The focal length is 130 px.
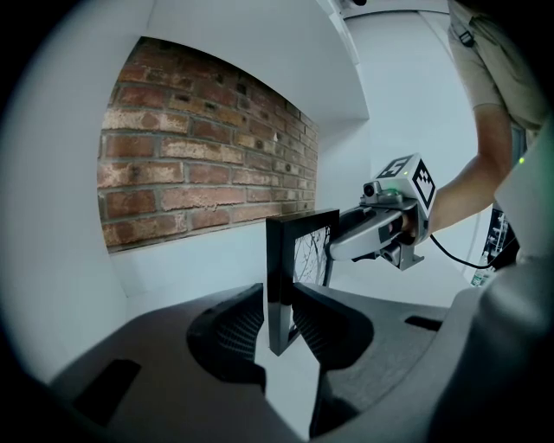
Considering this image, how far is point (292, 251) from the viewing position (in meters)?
0.10

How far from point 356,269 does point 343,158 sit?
1.690 feet

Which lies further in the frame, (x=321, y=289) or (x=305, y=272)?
(x=305, y=272)

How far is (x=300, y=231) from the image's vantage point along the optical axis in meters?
0.10

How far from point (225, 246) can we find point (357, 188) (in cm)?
54.6

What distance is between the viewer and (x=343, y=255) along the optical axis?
0.440 ft

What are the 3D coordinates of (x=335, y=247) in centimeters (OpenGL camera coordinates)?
(6.1, -2.9, -13.4)

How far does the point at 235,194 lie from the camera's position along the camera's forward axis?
0.39 m

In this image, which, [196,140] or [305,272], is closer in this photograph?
[305,272]

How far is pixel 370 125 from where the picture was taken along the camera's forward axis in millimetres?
407

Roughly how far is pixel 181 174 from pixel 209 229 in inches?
6.32

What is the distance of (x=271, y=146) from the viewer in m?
0.46

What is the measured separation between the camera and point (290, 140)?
539 mm

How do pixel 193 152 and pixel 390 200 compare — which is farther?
pixel 193 152

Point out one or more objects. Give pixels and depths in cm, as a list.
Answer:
- brick wall (200, 164): 28.7 cm

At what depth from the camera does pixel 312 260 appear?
0.12m

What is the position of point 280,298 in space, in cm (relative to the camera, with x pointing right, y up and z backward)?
(0.1, -6.1, -9.4)

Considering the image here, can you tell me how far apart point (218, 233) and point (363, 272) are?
621 mm
